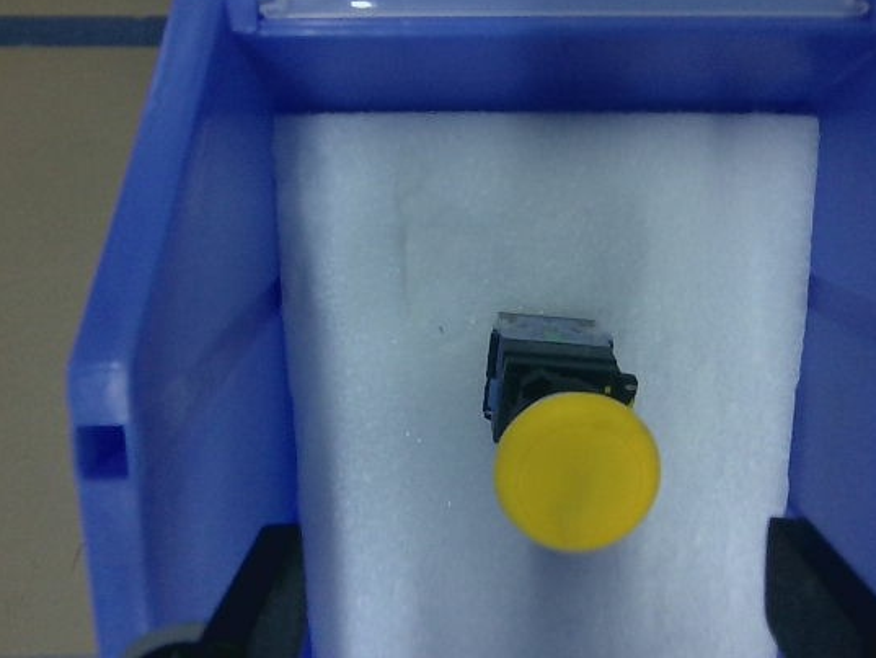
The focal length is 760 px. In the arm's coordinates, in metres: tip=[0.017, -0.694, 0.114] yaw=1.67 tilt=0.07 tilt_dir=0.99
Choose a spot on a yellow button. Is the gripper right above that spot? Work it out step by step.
Yellow button: at (578, 471)
Where the gripper would land: (521, 513)
Gap right in the picture ≈ 0.013 m
Gap up in the picture ≈ 0.010 m
Picture right, in the arm's axes = (cos(yaw), sin(yaw)) = (cos(1.67), sin(1.67)) = (-0.099, 0.995)
Picture up, in the arm's axes = (-sin(yaw), cos(yaw)) = (-0.995, -0.099)
Move = gap right * picture right + gap up * picture up = 0.013 * (-0.099, 0.995) + 0.010 * (-0.995, -0.099) = (-0.011, 0.012) m
New position = tip + move = (0.017, -0.694) + (-0.011, 0.012) = (0.006, -0.682) m
Distance to move = sqrt((-0.011)^2 + 0.012^2) = 0.016 m
Lined up (within 0.02 m)? 0.016 < 0.02, so yes
